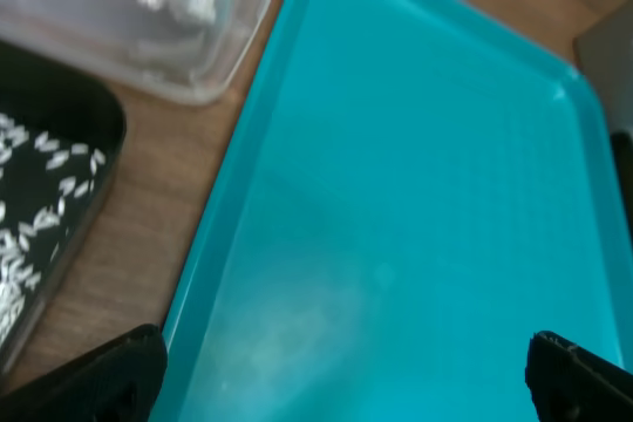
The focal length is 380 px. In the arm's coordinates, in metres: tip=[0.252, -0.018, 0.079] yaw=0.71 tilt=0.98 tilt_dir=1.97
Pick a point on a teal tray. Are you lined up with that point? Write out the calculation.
Teal tray: at (413, 233)
Spot straight below the gripper: (264, 367)
Gap right in the image ≈ 0.081 m
Gap up in the image ≈ 0.078 m
Image right, in the arm's axes = (cos(yaw), sin(yaw)) = (cos(0.71), sin(0.71)) = (0.758, 0.652)
Image up, in the arm's axes = (-sin(yaw), cos(yaw)) = (-0.652, 0.758)
Move = gap right × image right + gap up × image up = 0.081 × (0.758, 0.652) + 0.078 × (-0.652, 0.758) = (0.011, 0.112) m
Target = tip + move = (0.252, -0.018) + (0.011, 0.112) = (0.263, 0.094) m
Distance to move = √(0.011² + 0.112²) = 0.113 m
Lined up (within 0.02 m)? 0.113 ≥ 0.02, so no
